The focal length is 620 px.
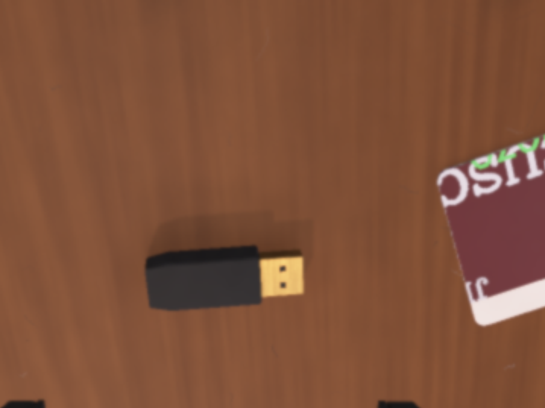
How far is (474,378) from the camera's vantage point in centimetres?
20.6

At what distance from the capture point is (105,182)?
6.55 inches

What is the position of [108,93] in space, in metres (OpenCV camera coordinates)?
(-0.042, -0.028, 0.156)

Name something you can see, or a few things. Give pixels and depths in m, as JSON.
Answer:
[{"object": "USB stick", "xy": [220, 276], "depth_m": 0.172}]

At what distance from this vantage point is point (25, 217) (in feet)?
0.552

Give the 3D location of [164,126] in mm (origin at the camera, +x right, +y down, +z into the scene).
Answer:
(-28, -20, 162)

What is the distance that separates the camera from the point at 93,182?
0.544ft

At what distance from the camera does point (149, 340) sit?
189 millimetres

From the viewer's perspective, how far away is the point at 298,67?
0.520ft

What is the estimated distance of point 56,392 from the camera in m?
0.193

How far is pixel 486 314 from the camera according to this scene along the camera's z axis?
7.68 inches
